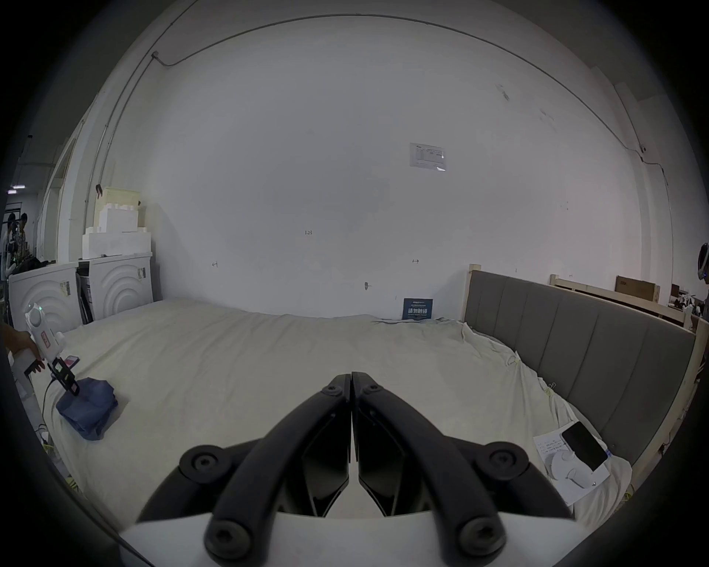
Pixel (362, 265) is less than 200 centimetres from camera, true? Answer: Yep.
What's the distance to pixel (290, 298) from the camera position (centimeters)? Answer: 120 centimetres.
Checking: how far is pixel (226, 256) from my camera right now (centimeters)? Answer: 117 centimetres.
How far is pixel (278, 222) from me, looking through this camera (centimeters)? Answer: 113 centimetres.
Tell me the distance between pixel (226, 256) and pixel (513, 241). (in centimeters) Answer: 188 centimetres.
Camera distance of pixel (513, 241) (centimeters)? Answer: 113 centimetres.
